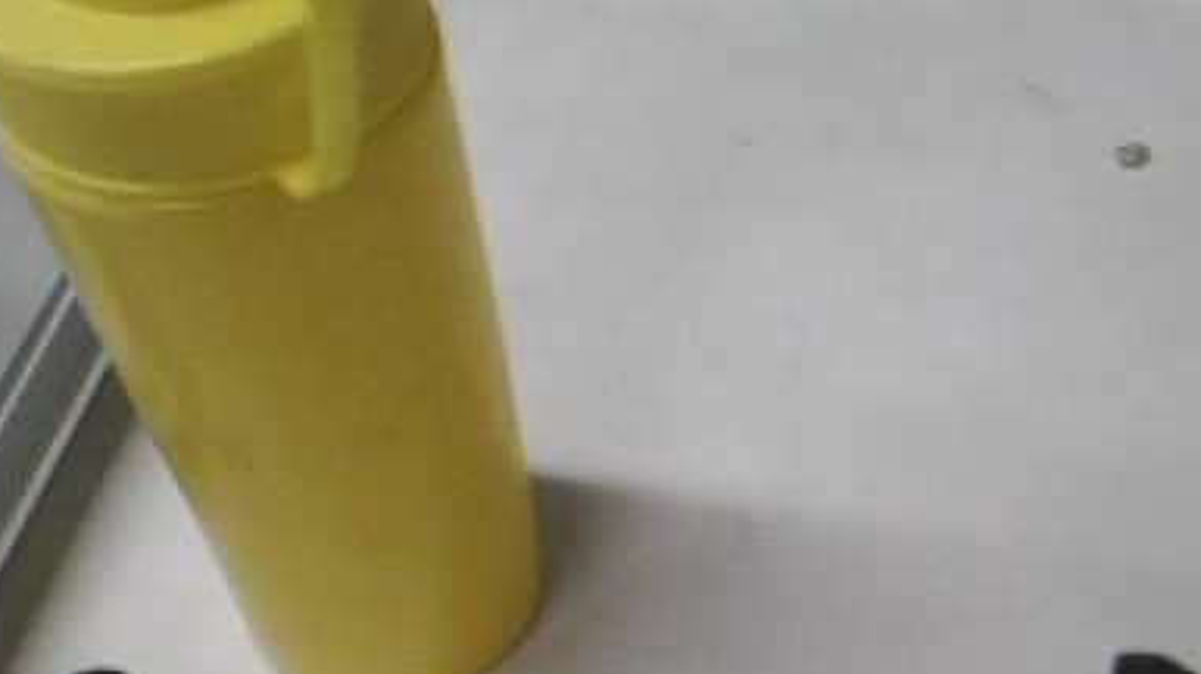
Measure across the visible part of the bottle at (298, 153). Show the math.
Actual span ≈ 5.7 cm
Edges: (48, 228), (449, 109)
Apparent span = √((449 − 48)² + (228 − 109)²) = 418 px
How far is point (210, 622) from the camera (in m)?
0.322
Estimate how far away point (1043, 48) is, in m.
0.427
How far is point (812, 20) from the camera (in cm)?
44.0
